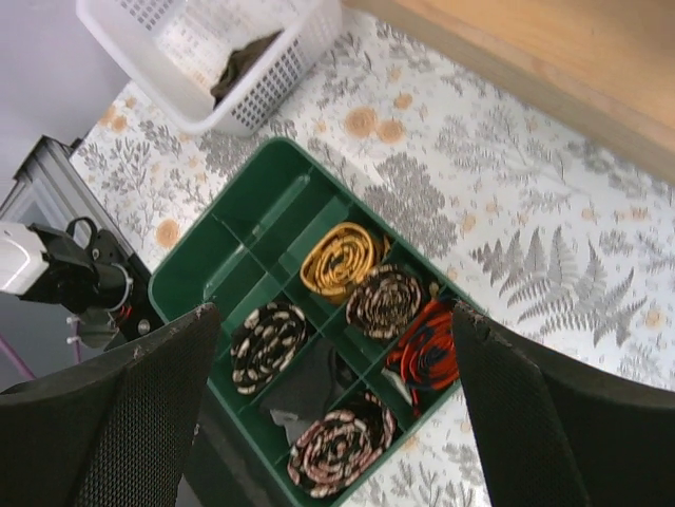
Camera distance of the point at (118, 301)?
55.7 cm.
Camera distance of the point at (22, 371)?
62.7 cm.
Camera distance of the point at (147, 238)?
58.6 cm.
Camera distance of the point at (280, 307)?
41.3 cm.
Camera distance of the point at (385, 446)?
34.6 cm.
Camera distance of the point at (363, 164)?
48.8 cm.
